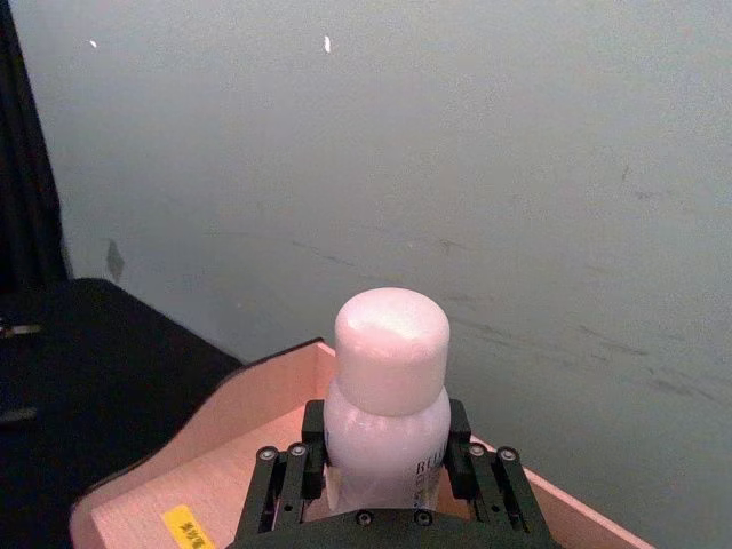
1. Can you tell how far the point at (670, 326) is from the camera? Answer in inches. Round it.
10 in or so.
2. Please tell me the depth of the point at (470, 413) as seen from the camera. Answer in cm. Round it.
The depth is 37 cm.
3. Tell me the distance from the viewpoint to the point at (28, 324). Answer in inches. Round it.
About 25 in from the camera.
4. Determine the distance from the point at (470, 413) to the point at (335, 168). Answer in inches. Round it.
Estimated: 9 in.
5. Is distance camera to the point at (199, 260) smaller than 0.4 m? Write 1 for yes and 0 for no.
0
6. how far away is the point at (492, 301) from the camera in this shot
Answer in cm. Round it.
Roughly 33 cm.
